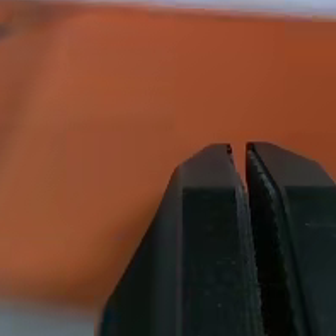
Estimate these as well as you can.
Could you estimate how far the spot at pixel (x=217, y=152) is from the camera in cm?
Somewhere near 9.4 centimetres.
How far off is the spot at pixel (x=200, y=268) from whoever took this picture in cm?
6.8 centimetres from the camera.
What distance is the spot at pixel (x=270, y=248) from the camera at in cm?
The spot at pixel (x=270, y=248) sits about 7.4 centimetres away.
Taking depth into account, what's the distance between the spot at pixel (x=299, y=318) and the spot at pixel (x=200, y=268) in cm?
~1.1 centimetres
